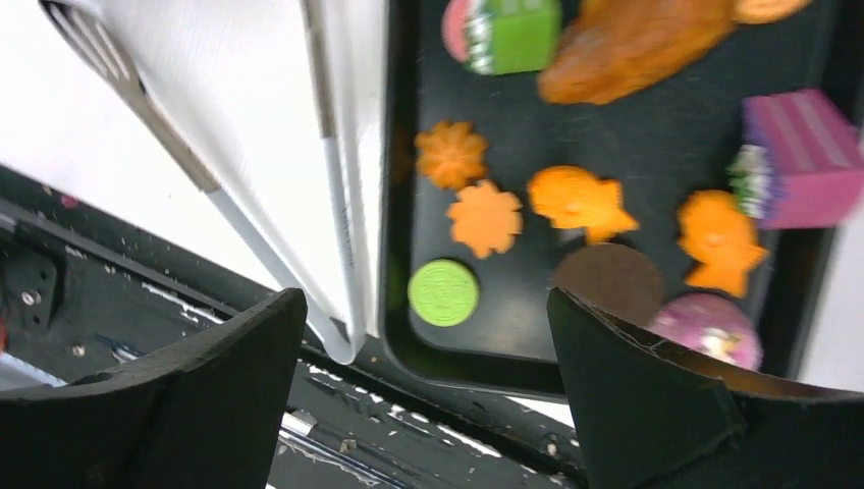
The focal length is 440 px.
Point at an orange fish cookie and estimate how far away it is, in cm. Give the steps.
Location: (718, 231)
Edges: (721, 191), (725, 291)
Size in pixels = √((725 − 721)² + (291 − 191)²) = 100 px
Actual size ≈ 5.8 cm
Distance from the camera = focal length × actual size ÷ size in pixels = 440 × 5.8 ÷ 100 = 25.5 cm
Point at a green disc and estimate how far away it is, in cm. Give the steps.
Location: (442, 285)
Edges: (419, 268), (468, 317)
Size in pixels = √((468 − 419)² + (317 − 268)²) = 69 px
Actual size ≈ 4.4 cm
Distance from the camera = focal length × actual size ÷ size in pixels = 440 × 4.4 ÷ 69 = 28.1 cm
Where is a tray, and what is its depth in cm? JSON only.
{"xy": [658, 142], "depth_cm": 24.9}
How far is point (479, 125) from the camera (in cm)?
26.5
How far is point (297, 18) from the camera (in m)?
0.27
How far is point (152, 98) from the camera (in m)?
0.30
